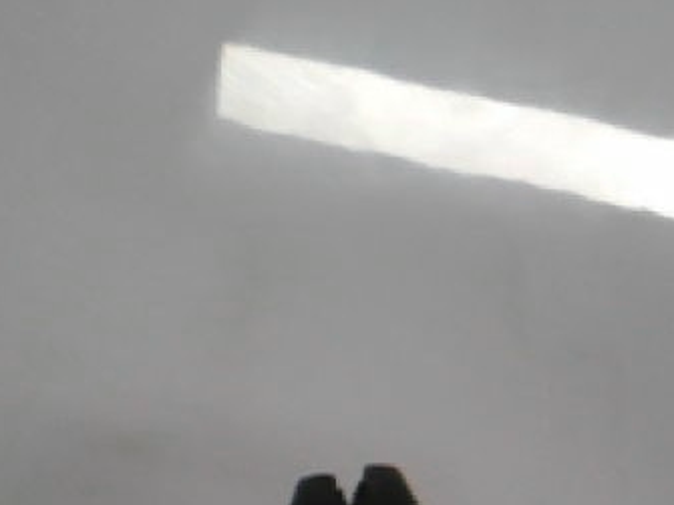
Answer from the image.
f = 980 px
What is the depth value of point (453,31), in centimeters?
22.4 cm
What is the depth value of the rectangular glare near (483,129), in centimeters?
21.8 cm
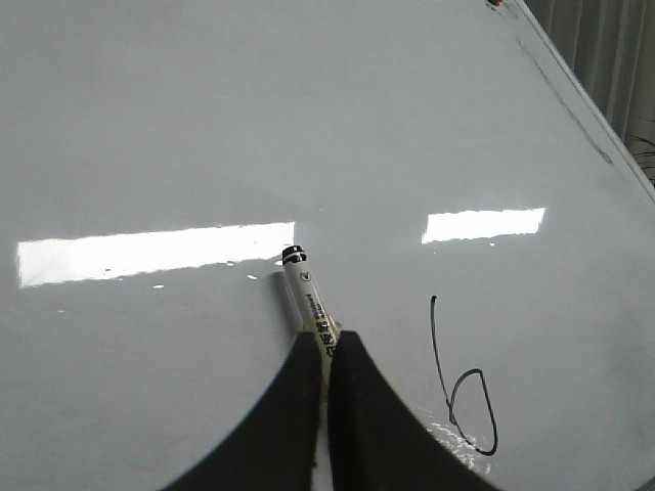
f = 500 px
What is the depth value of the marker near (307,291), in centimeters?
32.6 cm
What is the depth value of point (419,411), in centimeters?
32.9 cm
